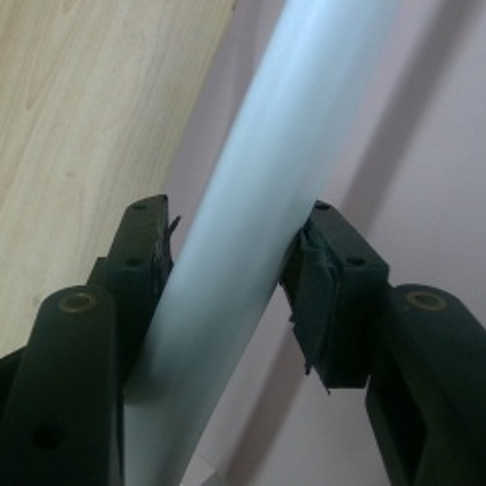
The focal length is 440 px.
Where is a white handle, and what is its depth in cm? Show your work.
Pixel: (256, 203)
Edges: (196, 215), (284, 251)
Size in the image = sqrt((284 - 196)^2 + (251 - 215)^2) = 95 px
True size: about 1.9 cm
Depth = focal length * true size / size in the image = 440 * 1.9 / 95 = 8.8 cm
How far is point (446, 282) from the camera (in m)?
0.202
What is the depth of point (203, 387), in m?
0.088
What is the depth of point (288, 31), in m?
0.082
